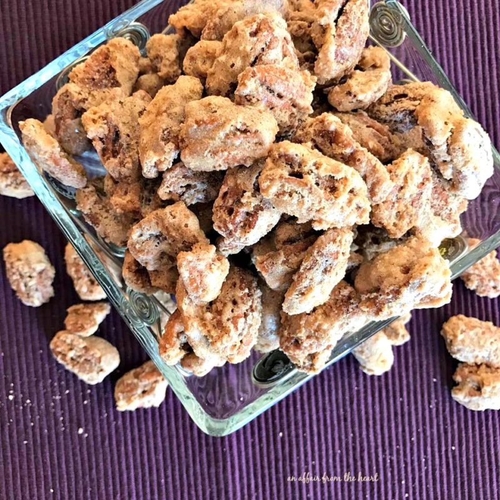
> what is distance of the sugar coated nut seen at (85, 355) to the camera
about 14.3 inches
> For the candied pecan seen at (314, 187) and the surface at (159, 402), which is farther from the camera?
the surface at (159, 402)
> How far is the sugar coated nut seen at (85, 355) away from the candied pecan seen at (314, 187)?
about 6.1 inches
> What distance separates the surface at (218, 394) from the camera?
about 13.0 inches
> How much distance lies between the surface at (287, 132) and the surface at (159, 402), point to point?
about 6.1 inches
